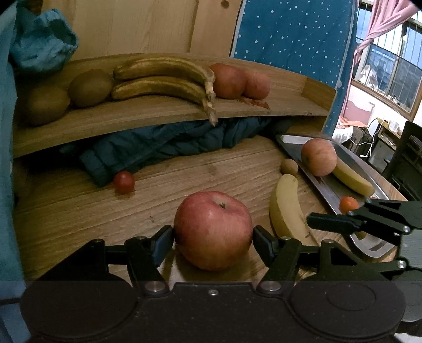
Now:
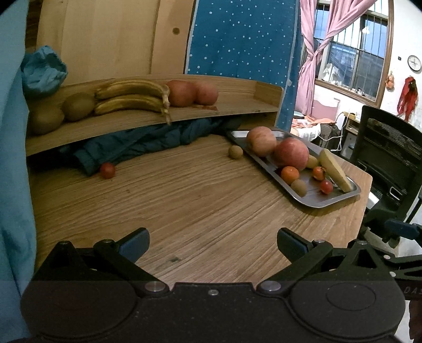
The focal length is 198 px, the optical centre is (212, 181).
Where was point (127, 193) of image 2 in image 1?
[151, 223]
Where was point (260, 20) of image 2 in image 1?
[318, 9]
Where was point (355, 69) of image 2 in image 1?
[392, 75]
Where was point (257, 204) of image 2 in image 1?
hidden
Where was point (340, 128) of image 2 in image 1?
[372, 135]
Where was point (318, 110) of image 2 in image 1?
[352, 112]
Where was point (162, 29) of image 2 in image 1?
[209, 0]
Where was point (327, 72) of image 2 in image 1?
[365, 74]
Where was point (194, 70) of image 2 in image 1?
[242, 54]
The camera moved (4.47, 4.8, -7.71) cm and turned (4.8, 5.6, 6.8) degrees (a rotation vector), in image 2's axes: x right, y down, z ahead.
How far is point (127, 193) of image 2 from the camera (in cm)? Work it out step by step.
Match in image 1: (151, 223)
Lens distortion: too large to triangulate
Depth by eye ≈ 25.2 cm
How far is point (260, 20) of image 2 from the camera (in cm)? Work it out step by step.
Match in image 1: (318, 9)
Lens distortion: too large to triangulate
Depth by eye ≈ 45.6 cm
